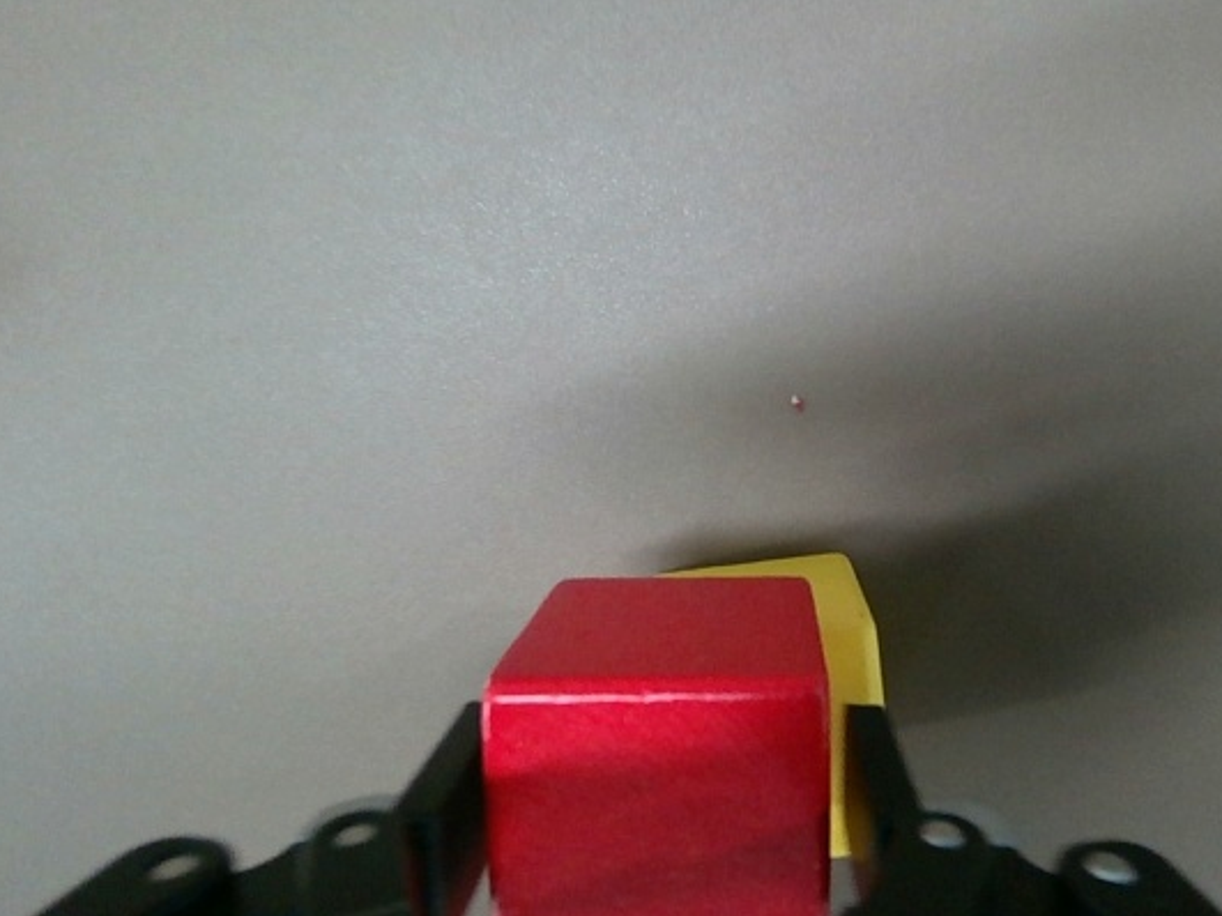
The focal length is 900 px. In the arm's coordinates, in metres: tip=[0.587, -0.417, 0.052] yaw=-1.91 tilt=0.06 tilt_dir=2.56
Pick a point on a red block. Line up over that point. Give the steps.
Red block: pixel (659, 783)
Going straight down, the gripper lands at: (673, 747)
Gap right in the picture ≈ 0.002 m
Gap up in the picture ≈ 0.013 m (as if seen from straight overhead; perspective puts the point's pixel below the landing spot)
Picture right, in the arm's axes = (cos(yaw), sin(yaw)) = (cos(-1.91), sin(-1.91)) = (-0.333, -0.943)
Picture up, in the arm's axes = (-sin(yaw), cos(yaw)) = (0.943, -0.333)
Move = gap right · picture right + gap up · picture up = 0.002 · (-0.333, -0.943) + 0.013 · (0.943, -0.333) = (0.012, -0.006) m
New position = tip + move = (0.587, -0.417) + (0.012, -0.006) = (0.599, -0.423) m
Distance to move = √(0.012² + (-0.006)²) = 0.013 m
Lined up before moving (within 0.02 m)? 0.013 < 0.02, so yes
